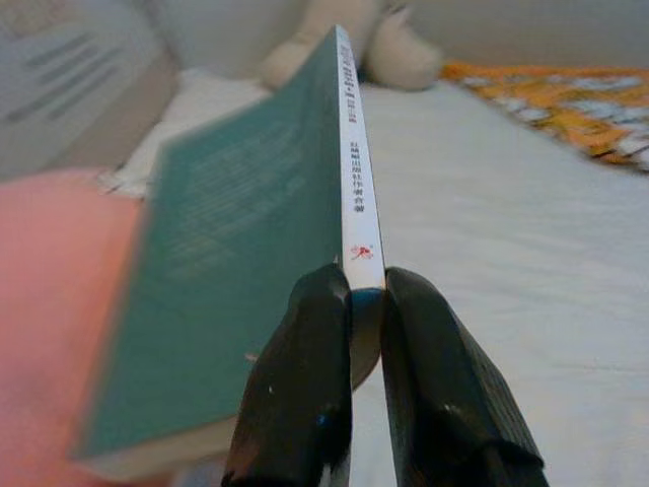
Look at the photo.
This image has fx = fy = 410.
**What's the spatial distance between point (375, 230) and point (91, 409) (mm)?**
150 mm

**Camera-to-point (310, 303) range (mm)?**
75 mm

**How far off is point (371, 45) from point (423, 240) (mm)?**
707 mm

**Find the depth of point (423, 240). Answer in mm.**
514 mm

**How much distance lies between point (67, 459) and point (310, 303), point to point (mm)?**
146 mm

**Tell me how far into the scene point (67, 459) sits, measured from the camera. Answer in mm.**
157 mm

